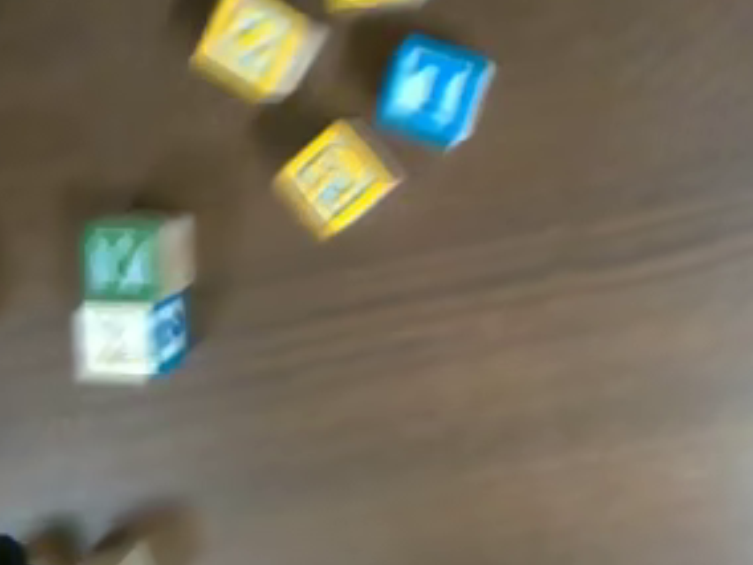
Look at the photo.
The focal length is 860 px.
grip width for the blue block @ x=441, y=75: 3.5cm
